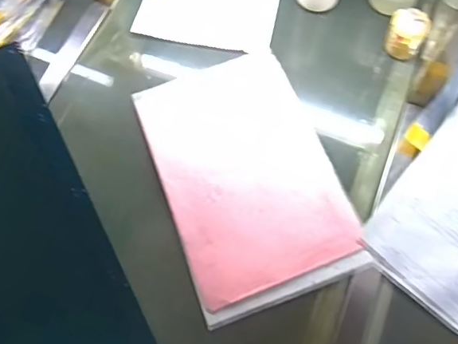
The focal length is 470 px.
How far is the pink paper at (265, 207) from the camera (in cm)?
62.5
